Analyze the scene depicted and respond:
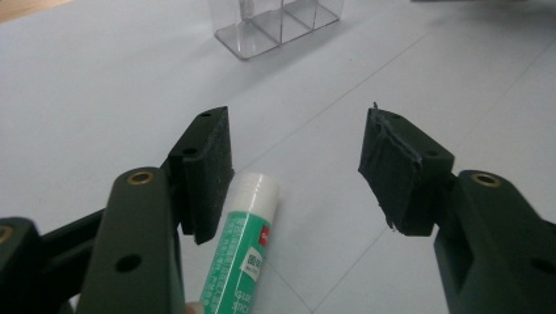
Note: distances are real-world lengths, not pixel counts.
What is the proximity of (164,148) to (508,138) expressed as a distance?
0.851 ft

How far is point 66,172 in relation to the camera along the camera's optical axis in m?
0.190

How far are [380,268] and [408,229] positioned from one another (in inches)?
3.36

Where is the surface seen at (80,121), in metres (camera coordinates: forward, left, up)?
(0.216, 0.151, 0.028)

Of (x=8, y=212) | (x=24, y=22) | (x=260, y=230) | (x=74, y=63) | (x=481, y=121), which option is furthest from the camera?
(x=24, y=22)

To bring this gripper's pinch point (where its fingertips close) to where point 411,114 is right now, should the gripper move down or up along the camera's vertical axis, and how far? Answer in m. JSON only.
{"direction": "up", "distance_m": 0.030}

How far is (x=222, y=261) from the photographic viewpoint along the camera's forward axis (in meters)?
0.139

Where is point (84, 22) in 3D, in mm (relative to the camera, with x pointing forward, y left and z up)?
(291, 199, 139)

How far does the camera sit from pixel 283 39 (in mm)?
271

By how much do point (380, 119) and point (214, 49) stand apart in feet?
0.702

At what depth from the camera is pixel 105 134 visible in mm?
210

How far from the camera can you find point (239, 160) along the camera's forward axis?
199 mm

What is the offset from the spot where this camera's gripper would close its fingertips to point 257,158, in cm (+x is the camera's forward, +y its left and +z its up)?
(9.3, 1.9, -0.6)

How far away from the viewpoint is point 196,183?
0.081 metres

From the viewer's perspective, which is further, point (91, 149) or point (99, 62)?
point (99, 62)

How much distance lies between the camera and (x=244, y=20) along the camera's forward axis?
0.230 meters

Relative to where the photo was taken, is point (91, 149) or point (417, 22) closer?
point (91, 149)

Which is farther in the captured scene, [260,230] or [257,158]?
[257,158]

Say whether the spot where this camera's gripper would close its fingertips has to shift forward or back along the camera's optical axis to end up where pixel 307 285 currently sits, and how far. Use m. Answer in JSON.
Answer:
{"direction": "forward", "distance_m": 0.047}

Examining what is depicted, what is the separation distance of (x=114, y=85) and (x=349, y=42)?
219 mm

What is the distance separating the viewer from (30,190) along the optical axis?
0.182 m

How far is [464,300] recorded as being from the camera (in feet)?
0.210

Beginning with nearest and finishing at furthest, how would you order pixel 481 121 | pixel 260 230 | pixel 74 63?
1. pixel 260 230
2. pixel 481 121
3. pixel 74 63

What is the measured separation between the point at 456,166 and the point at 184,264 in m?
0.193

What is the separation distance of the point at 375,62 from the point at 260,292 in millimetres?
221

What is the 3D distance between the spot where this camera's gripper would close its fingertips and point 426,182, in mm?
48

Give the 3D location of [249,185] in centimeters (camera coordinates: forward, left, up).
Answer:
(16.3, 1.6, -1.6)
